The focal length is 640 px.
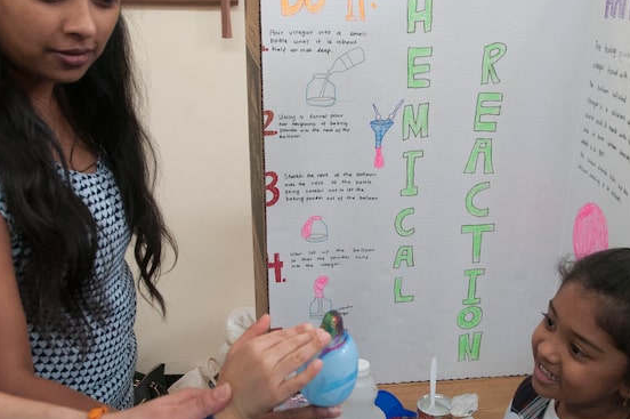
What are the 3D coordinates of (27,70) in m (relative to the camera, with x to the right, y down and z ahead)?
(-0.42, -0.20, 0.97)

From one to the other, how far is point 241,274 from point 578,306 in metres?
1.64

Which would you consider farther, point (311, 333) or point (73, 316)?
point (73, 316)

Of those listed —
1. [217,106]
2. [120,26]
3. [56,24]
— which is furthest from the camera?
[217,106]

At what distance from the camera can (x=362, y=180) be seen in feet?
4.34

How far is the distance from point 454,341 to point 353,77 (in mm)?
648

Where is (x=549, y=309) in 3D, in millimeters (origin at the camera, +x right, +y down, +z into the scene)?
(409, 175, 1080)

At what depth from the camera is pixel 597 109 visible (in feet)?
4.06

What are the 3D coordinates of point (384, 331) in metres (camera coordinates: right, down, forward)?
(0.16, 0.28, 1.43)

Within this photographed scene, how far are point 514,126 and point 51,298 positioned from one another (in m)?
0.94

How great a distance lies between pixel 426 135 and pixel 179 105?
47.2 inches

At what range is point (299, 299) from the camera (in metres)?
1.38

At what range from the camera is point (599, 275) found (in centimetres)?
100

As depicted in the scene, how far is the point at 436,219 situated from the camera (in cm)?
136

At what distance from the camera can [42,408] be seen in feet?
2.52

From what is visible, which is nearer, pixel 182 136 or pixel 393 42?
pixel 393 42

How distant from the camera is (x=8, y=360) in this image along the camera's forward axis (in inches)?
32.9

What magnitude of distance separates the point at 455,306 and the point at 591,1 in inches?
27.3

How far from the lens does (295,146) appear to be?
1287mm

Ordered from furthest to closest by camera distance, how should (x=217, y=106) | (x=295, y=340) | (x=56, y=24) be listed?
1. (x=217, y=106)
2. (x=56, y=24)
3. (x=295, y=340)

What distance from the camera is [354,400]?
1177 millimetres

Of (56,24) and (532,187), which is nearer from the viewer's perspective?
(56,24)

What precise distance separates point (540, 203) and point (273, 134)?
599mm
